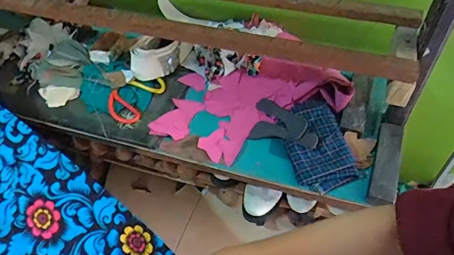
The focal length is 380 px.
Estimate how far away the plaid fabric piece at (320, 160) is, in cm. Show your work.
Edge pixels: (297, 104), (334, 189)
True size ≈ 20.4 cm
Size in the image = √((334 − 297)² + (189 − 104)²) = 93 px
Depth = focal length × true size ÷ size in the image = 380 × 20.4 ÷ 93 = 83.4 cm
